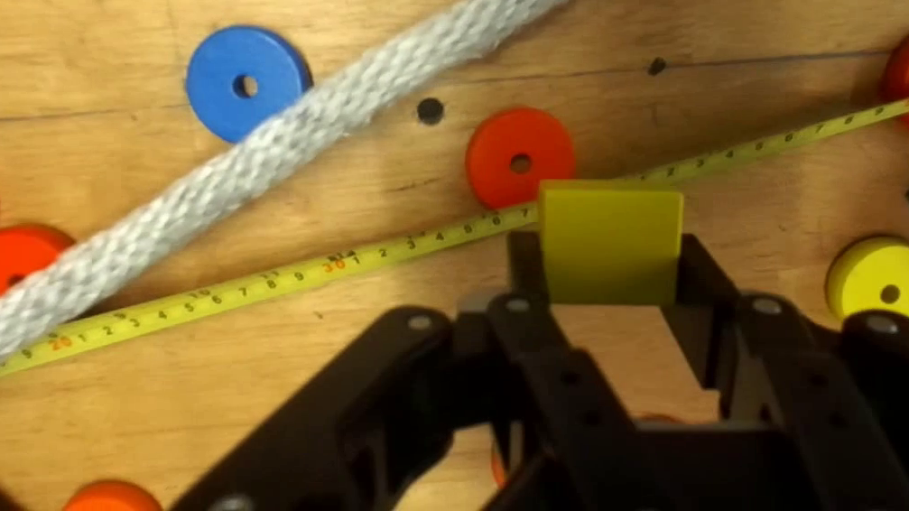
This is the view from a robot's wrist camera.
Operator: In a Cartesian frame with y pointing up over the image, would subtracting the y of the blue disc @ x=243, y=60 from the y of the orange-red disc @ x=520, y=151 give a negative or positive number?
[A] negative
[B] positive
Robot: A
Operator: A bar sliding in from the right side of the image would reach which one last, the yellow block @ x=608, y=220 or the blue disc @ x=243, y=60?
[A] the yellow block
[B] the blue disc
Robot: B
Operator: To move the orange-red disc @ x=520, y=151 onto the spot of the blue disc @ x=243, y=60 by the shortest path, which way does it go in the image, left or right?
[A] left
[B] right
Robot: A
